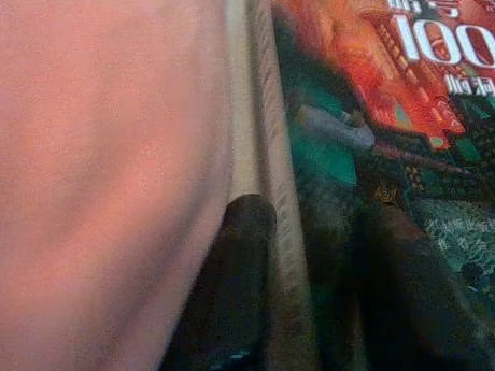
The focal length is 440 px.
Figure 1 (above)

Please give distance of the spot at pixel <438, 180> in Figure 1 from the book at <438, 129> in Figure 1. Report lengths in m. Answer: 0.02 m.
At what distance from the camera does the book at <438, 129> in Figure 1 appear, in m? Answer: 0.12 m.
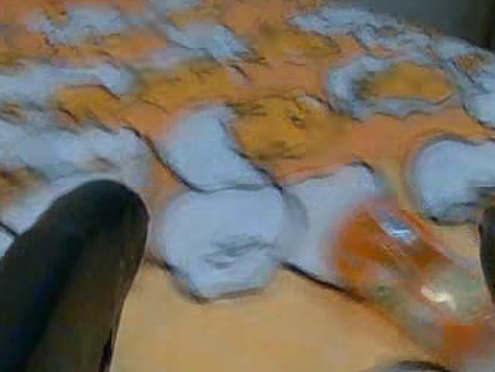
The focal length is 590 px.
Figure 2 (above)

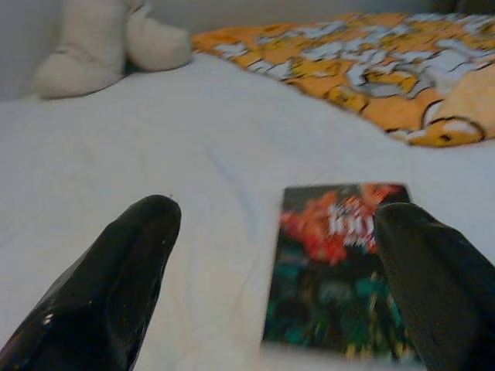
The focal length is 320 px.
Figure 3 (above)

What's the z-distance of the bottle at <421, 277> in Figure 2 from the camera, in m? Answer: 0.30 m.
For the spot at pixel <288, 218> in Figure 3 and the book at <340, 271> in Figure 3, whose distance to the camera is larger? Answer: The spot at pixel <288, 218> in Figure 3.
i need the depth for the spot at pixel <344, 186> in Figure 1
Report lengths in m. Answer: 0.11 m.
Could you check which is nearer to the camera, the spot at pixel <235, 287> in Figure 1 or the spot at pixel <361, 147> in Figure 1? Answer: The spot at pixel <235, 287> in Figure 1.
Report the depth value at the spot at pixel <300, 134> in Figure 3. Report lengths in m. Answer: 0.52 m.
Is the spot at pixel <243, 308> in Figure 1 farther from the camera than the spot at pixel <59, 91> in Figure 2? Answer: No.
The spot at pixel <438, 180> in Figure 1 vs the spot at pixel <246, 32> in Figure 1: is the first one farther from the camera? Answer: No.
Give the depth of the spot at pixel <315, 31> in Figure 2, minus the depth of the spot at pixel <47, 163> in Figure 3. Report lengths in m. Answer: 0.24 m.
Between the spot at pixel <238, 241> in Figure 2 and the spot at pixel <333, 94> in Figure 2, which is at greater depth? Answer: The spot at pixel <333, 94> in Figure 2.
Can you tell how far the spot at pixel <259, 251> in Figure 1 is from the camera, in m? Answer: 0.07 m.
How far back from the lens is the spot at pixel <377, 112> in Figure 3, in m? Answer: 0.53 m.
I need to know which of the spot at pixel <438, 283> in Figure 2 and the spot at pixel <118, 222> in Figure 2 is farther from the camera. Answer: The spot at pixel <438, 283> in Figure 2.
